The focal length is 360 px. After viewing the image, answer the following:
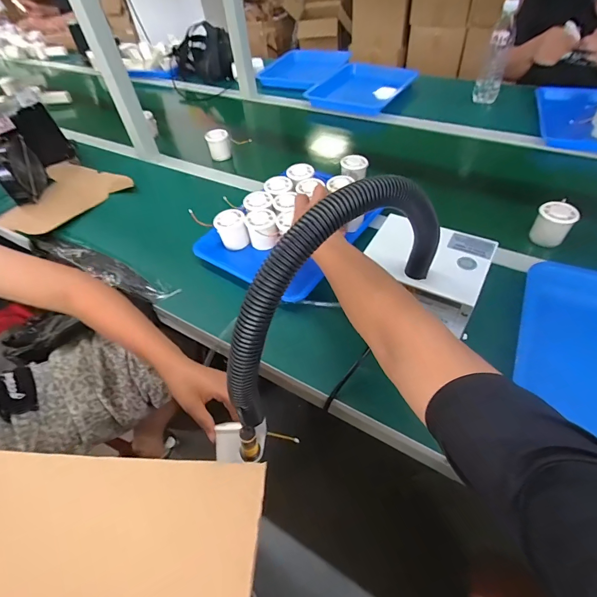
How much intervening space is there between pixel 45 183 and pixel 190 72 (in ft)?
2.444

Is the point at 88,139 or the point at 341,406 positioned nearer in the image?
the point at 341,406

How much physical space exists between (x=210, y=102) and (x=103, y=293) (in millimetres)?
1116

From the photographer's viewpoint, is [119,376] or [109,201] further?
[109,201]

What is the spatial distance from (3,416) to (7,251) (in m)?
0.324

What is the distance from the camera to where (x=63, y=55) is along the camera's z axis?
1666 millimetres

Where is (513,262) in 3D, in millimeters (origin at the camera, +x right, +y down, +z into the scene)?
(359, -60, 596)

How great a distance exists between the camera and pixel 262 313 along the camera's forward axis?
0.961ft

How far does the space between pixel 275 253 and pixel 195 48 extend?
1373 millimetres

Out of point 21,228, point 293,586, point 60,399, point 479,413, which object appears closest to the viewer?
point 479,413

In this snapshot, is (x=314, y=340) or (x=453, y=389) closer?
(x=453, y=389)

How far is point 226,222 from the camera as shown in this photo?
2.128 feet

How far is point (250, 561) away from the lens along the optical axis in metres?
0.275

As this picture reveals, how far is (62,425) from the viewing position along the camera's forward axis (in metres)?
0.696

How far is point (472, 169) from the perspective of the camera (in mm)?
1170

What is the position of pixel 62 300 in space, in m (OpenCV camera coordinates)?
(-0.350, 0.003, 0.529)

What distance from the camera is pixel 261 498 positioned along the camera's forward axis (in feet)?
1.012

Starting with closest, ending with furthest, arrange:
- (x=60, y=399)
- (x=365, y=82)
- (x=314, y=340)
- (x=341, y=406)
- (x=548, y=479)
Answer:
(x=548, y=479), (x=341, y=406), (x=314, y=340), (x=60, y=399), (x=365, y=82)

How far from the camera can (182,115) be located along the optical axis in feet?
4.566

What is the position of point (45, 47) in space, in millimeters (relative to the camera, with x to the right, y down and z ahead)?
(-1162, -1155, 1644)

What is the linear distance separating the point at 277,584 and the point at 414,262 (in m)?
0.911

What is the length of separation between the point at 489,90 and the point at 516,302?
856 mm

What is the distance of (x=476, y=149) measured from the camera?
1.119 m
